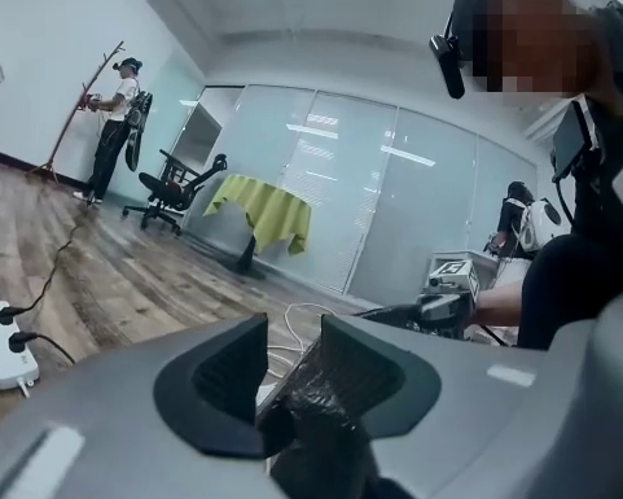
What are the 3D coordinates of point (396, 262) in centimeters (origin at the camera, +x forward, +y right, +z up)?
(204.9, 91.4, -15.2)

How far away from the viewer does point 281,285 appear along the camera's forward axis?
1.69 meters

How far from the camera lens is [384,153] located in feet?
6.79

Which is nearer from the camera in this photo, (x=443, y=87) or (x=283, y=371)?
(x=283, y=371)

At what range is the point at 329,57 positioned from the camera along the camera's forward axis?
2136mm

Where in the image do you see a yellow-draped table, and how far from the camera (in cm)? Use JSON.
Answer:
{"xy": [262, 211], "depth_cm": 132.5}

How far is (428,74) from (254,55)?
112.47 inches

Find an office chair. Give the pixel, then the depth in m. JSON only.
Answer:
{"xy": [179, 184], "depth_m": 1.763}

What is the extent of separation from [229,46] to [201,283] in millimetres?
4404

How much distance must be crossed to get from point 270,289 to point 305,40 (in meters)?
3.82

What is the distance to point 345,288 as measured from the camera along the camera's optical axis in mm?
2101

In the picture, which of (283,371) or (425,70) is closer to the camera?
(283,371)

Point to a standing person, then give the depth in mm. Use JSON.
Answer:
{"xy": [118, 139], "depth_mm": 1196}

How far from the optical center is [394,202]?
81.07 inches

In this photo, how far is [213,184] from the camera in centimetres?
230.5

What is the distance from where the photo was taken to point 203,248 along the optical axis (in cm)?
184.5

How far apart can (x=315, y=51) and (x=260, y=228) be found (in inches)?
122.36

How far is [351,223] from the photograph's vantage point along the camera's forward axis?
6.922ft

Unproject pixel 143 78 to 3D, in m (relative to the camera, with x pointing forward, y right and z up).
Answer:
(1.418, -2.204, 2.201)
